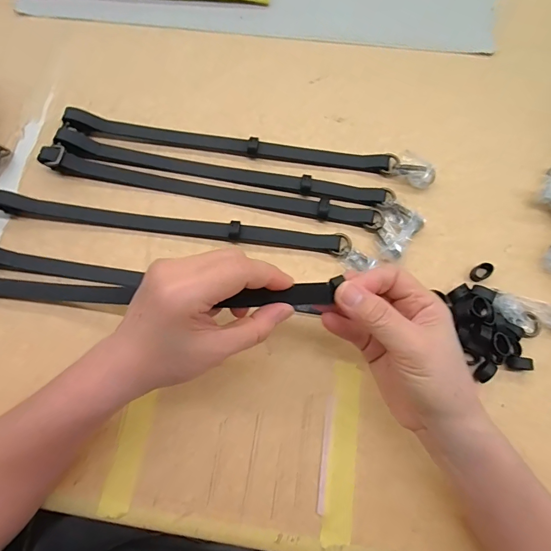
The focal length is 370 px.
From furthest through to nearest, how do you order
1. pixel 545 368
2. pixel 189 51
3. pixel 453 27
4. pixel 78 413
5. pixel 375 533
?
pixel 453 27 > pixel 189 51 > pixel 545 368 > pixel 375 533 > pixel 78 413

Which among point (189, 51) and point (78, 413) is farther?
point (189, 51)

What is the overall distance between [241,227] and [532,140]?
1.083 feet

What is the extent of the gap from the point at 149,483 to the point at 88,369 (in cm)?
12.0

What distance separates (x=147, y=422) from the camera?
312mm

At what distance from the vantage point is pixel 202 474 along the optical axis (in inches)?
11.98

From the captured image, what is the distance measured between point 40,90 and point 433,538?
0.569 metres

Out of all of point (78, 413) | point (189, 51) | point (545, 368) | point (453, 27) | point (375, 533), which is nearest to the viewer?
point (78, 413)

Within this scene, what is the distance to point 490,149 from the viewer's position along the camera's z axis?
1.311 ft

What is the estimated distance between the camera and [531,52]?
0.432m

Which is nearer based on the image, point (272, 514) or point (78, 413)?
point (78, 413)

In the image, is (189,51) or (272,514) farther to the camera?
(189,51)

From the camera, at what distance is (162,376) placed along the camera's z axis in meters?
0.240

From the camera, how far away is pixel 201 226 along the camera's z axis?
14.32 inches

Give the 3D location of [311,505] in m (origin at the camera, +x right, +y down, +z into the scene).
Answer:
(0.029, 0.184, 0.299)

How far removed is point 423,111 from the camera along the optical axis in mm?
406

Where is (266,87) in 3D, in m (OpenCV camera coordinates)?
(-0.010, -0.207, 0.411)

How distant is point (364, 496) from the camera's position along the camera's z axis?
0.302 metres

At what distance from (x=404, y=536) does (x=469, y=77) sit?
1.513 feet

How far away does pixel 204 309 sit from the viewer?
225 mm

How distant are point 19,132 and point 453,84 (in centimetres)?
47.3

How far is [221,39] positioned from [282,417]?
415 millimetres

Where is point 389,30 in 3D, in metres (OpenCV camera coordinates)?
(0.155, -0.334, 0.507)
